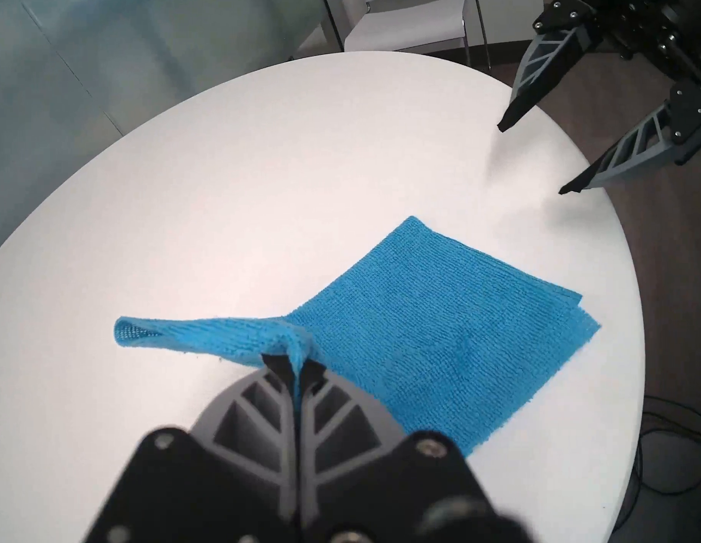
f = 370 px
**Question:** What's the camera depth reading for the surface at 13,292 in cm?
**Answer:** The range from the camera to the surface at 13,292 is 43.2 cm.

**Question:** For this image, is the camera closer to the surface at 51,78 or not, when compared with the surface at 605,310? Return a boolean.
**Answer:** false

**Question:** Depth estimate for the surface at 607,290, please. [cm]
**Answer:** The depth of the surface at 607,290 is 21.3 cm.

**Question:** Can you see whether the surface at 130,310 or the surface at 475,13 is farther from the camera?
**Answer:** Depth comparison of the surface at 130,310 and the surface at 475,13: the farther is the surface at 475,13.

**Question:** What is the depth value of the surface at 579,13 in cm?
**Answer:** From the lens, the surface at 579,13 is about 20.9 cm away.

